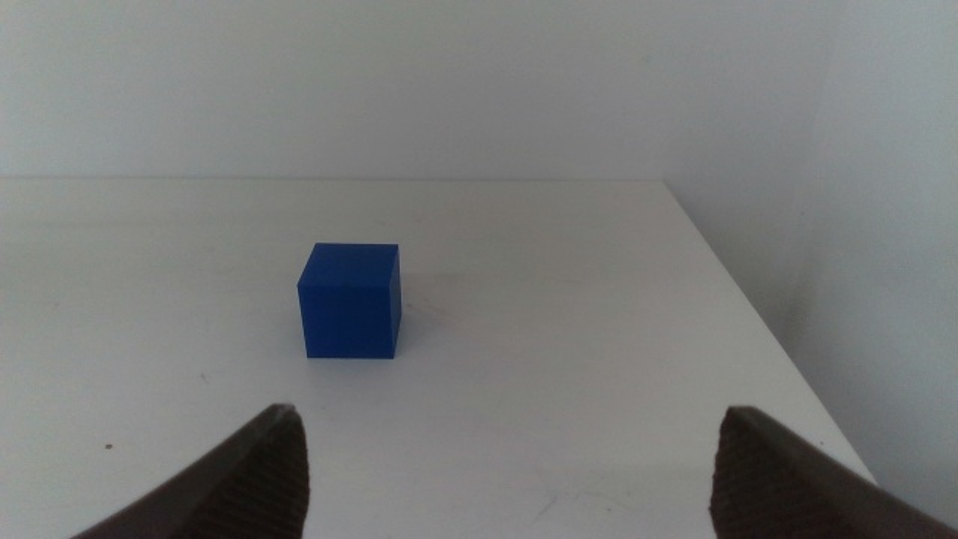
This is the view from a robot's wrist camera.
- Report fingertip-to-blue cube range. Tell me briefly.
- Looks like 27.9 cm.
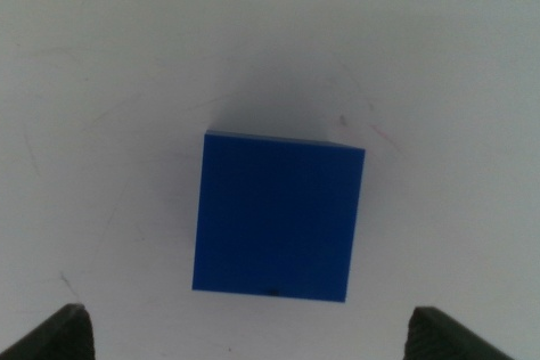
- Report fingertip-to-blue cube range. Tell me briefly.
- Looks like 5.6 cm.
